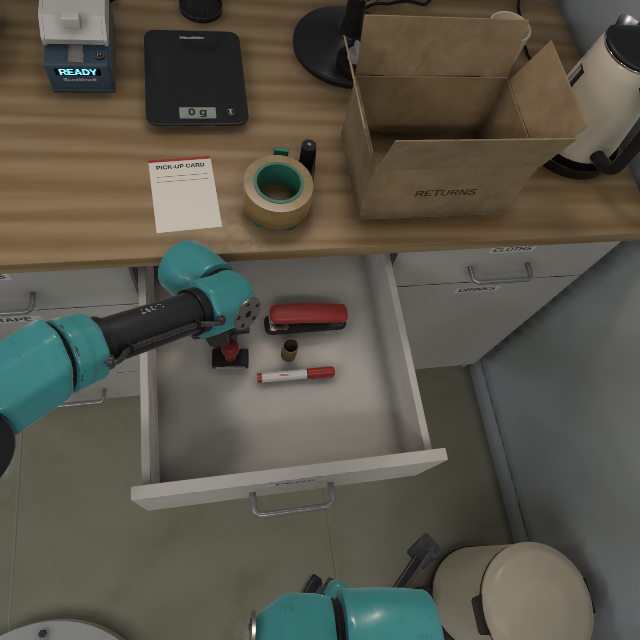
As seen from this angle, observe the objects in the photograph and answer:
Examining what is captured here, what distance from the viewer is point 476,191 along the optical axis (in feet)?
2.887

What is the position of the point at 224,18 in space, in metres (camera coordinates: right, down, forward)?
(-0.182, -0.576, 1.053)

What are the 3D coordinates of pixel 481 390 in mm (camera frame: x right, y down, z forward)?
(498, 217, 1701)

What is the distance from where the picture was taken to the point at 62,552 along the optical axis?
55.21 inches

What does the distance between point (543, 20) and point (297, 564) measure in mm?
1433

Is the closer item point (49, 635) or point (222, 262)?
point (222, 262)

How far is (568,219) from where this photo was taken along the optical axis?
975 millimetres

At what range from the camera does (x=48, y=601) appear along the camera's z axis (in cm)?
135.6

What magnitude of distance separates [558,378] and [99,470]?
1211 mm

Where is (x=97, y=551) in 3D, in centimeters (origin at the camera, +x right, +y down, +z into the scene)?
(-57.1, 59.4, 141.4)

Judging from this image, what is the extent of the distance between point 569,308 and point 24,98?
3.829 feet

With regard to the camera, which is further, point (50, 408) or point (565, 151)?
point (565, 151)

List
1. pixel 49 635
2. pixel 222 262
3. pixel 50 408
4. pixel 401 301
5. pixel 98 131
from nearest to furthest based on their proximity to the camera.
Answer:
pixel 50 408
pixel 222 262
pixel 98 131
pixel 401 301
pixel 49 635

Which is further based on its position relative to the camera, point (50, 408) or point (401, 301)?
point (401, 301)

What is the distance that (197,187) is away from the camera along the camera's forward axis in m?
0.890

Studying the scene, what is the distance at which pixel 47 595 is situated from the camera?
53.57 inches

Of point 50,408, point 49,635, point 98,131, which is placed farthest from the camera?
point 49,635

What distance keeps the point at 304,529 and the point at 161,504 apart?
2.574ft

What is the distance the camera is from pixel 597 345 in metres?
1.179

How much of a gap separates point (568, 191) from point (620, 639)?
95.0 cm

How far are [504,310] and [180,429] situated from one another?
79.7 centimetres

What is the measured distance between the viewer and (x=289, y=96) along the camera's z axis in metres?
0.997

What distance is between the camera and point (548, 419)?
1.376 metres
